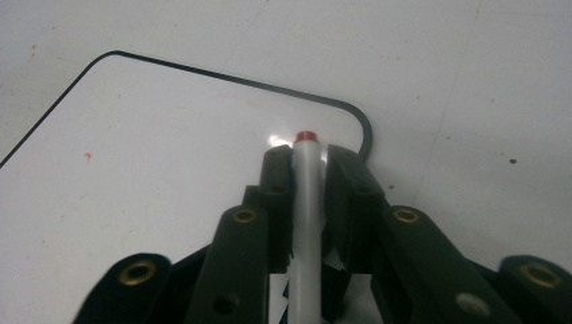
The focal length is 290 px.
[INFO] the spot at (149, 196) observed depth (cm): 13.9
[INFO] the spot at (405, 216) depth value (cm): 7.1
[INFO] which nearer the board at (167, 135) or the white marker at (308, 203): white marker
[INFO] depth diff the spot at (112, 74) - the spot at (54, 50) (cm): -4.5
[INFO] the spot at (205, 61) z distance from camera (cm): 17.9
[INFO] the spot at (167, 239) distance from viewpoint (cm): 12.5
